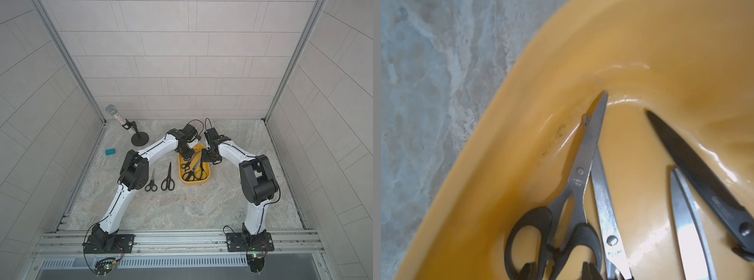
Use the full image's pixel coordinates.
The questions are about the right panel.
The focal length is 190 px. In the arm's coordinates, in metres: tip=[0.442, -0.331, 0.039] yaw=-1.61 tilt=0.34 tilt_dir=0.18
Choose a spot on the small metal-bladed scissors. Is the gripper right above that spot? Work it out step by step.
Small metal-bladed scissors: at (582, 174)
Where the gripper would land: (565, 246)
Offset right in the picture ≈ 0.009 m
Offset up in the picture ≈ 0.040 m
Picture right, in the arm's axes = (cos(yaw), sin(yaw)) = (cos(-1.61), sin(-1.61)) = (-0.039, -0.999)
Picture up, in the arm's axes = (-sin(yaw), cos(yaw)) = (0.999, -0.039)
Move = offset right × picture right + offset up × picture up = 0.009 × (-0.039, -0.999) + 0.040 × (0.999, -0.039) = (0.040, -0.011) m
Goal = tip + move = (0.442, -0.331) + (0.040, -0.011) = (0.482, -0.342) m
Length of the move = √(0.040² + (-0.011)²) = 0.041 m
Lined up (within 0.02 m)? 0.041 ≥ 0.02, so no
